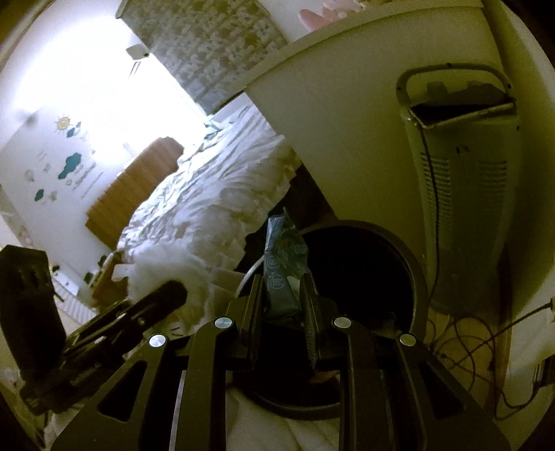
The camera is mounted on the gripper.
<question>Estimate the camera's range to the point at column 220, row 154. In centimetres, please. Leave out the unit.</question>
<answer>156.7</answer>
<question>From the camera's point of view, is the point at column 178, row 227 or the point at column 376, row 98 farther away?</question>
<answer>point at column 178, row 227</answer>
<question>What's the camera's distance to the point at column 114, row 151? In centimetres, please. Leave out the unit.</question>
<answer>194.4</answer>
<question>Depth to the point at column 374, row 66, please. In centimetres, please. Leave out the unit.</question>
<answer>27.3</answer>
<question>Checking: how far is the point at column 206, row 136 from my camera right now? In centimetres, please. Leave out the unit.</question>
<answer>213.0</answer>
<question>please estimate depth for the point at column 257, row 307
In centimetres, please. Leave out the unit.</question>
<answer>9.2</answer>
